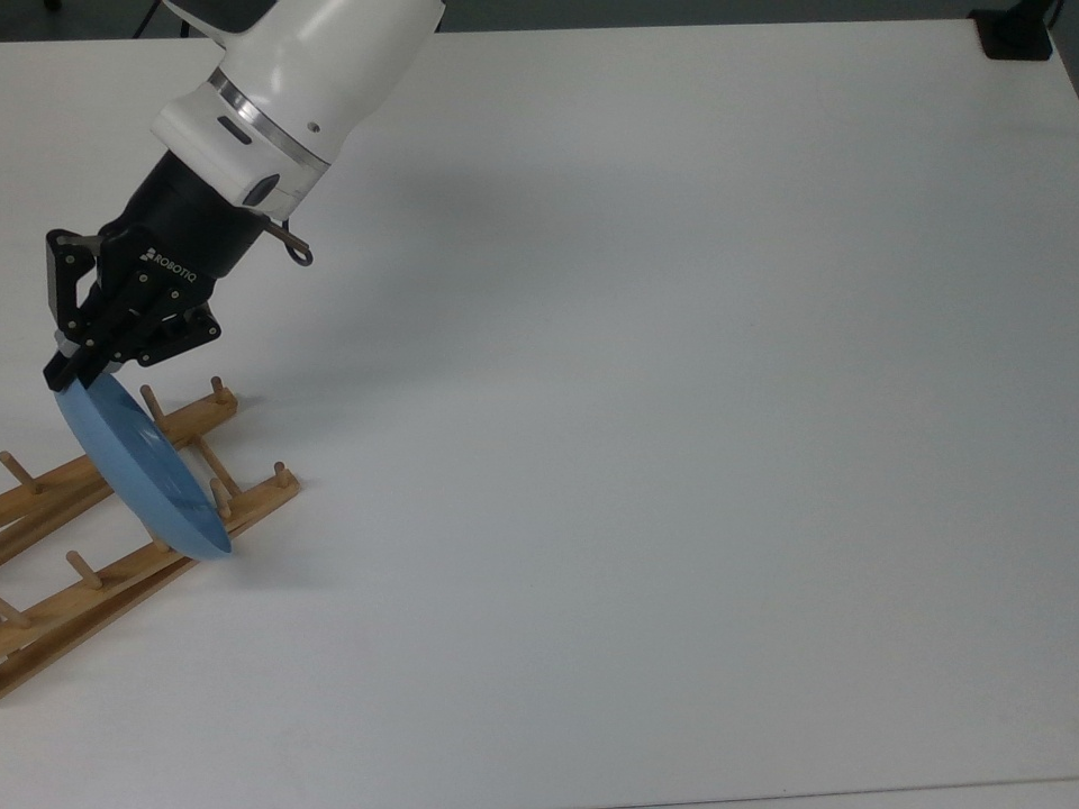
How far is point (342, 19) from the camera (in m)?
0.560
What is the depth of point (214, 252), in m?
0.610
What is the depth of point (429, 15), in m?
0.579
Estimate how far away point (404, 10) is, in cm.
56.6
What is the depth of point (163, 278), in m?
0.635
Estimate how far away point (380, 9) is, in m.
0.561
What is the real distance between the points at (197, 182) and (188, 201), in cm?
1.2
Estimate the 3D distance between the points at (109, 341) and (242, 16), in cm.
22.2
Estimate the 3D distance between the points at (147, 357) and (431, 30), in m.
0.276
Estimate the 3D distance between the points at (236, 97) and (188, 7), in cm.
6.8
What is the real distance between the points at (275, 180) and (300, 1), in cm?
10.0
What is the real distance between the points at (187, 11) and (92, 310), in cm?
19.5
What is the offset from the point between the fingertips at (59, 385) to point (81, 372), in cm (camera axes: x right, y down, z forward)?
1.7, -0.9, -0.6
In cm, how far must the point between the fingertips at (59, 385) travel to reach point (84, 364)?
2.4
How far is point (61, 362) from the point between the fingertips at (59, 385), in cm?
2.4
